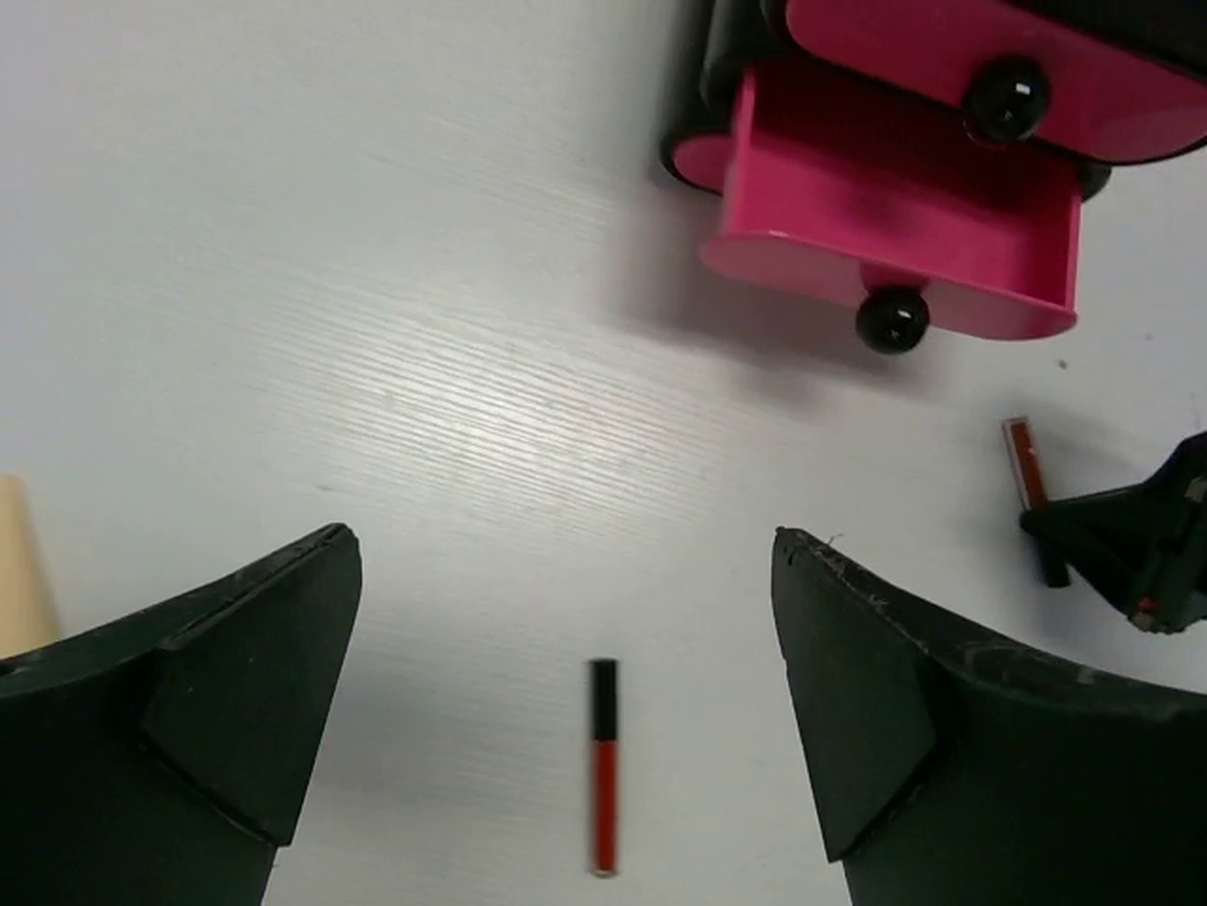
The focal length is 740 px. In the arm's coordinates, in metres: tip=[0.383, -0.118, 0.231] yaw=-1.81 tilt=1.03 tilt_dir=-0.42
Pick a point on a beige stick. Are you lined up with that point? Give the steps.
Beige stick: at (31, 618)
Spot straight below the gripper: (452, 547)
Gap right in the picture ≈ -0.174 m
Gap up in the picture ≈ -0.031 m
Picture right, in the arm's axes = (cos(yaw), sin(yaw)) = (cos(-1.81), sin(-1.81)) = (-0.237, -0.972)
Picture up, in the arm's axes = (-sin(yaw), cos(yaw)) = (0.972, -0.237)
Move = gap right × picture right + gap up × picture up = -0.174 × (-0.237, -0.972) + (-0.031) × (0.972, -0.237) = (0.011, 0.176) m
Goal = tip + move = (0.383, -0.118) + (0.011, 0.176) = (0.394, 0.058) m
Length of the move = √(0.011² + 0.176²) = 0.176 m
Lined up (within 0.02 m)? 0.176 ≥ 0.02, so no
